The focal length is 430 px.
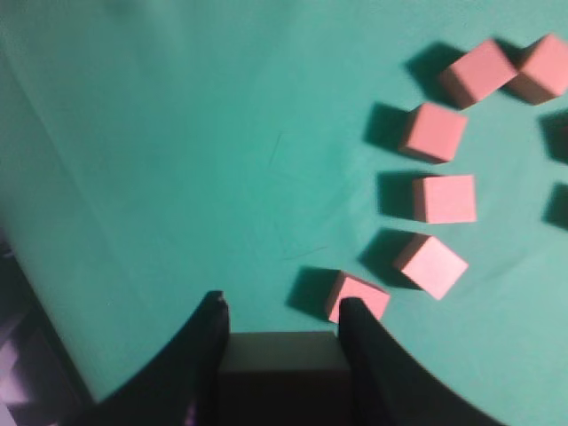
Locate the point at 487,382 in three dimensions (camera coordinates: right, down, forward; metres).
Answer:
(0.140, 0.129, 0.305)

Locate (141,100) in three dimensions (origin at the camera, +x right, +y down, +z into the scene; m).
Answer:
(-0.102, -0.068, 0.309)

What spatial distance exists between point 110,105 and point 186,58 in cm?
6.3

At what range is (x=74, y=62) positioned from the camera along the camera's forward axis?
1.019 feet

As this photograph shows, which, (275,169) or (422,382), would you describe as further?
(275,169)

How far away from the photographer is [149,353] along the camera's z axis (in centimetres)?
30.2

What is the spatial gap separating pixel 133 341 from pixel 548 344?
0.945 feet

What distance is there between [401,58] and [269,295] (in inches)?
7.54

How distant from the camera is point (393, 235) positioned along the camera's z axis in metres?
0.306

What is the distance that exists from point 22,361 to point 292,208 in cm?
21.3

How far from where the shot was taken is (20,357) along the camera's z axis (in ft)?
0.985

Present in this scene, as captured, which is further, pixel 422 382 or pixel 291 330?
pixel 291 330

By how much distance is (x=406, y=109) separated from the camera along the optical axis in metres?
0.309

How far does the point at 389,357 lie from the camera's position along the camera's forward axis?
0.085 meters

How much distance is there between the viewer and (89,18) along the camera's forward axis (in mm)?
312

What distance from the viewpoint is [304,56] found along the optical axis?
310 mm

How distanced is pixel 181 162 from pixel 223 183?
33mm

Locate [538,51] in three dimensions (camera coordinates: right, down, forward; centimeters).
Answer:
(16.2, -9.3, 28.2)

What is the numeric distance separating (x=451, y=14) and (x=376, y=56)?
6.1 cm

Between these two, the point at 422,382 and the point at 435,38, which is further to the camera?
the point at 435,38

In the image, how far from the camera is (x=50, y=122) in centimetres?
30.9
